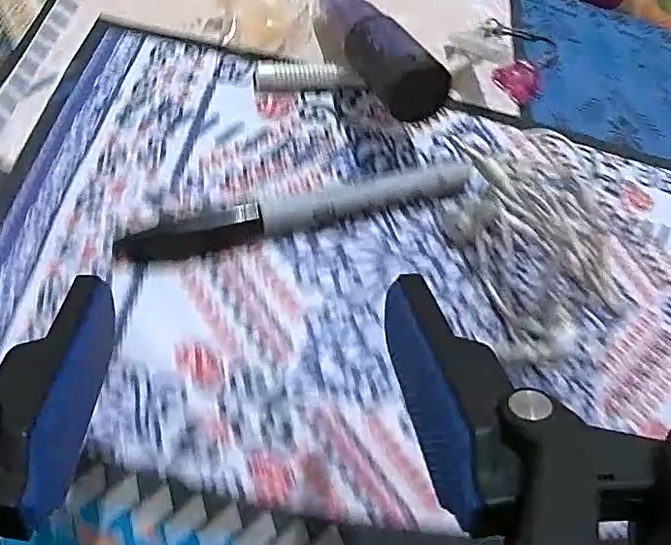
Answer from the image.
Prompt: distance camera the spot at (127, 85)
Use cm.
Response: The depth is 21.9 cm.

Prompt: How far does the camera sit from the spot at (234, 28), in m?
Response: 0.240 m or so.

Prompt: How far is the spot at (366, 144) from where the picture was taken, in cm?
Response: Roughly 22.9 cm from the viewpoint.

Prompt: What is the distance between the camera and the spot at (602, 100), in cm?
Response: Roughly 26.9 cm.

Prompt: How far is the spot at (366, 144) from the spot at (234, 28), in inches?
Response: It comes to 3.1 in.

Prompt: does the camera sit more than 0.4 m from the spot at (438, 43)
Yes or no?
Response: No

